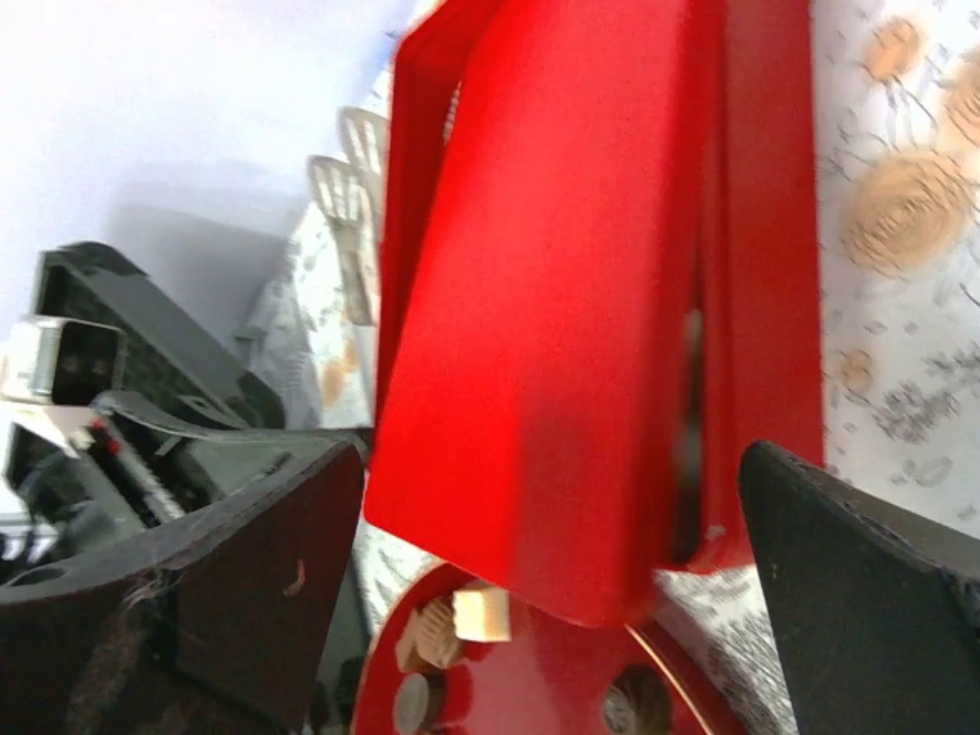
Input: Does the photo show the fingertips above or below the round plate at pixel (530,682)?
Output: In the photo, the fingertips are above the round plate at pixel (530,682).
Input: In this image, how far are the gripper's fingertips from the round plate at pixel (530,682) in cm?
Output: The Euclidean distance from the gripper fingertips to the round plate is 20.8 centimetres.
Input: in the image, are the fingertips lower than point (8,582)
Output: No.
